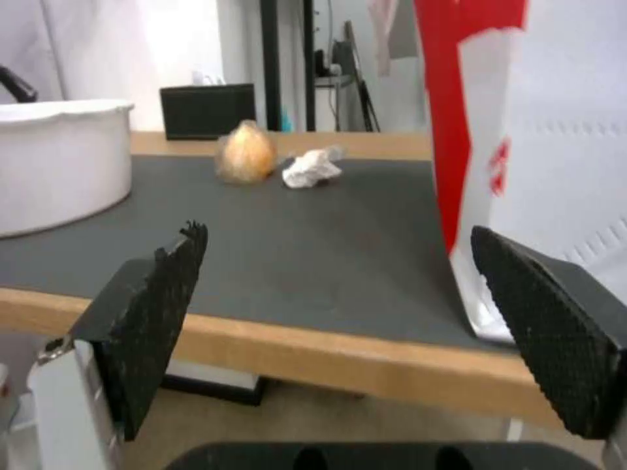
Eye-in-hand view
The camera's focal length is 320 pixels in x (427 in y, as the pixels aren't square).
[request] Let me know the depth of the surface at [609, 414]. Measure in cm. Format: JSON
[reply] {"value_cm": 7.1}
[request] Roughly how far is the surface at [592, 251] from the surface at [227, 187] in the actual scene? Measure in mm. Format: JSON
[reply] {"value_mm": 399}
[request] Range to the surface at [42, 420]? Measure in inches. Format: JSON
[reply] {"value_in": 2.4}
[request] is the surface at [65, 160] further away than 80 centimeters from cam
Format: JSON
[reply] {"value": false}
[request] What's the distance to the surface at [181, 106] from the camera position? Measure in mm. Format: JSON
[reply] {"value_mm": 759}
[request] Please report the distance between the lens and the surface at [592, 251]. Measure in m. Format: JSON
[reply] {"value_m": 0.166}
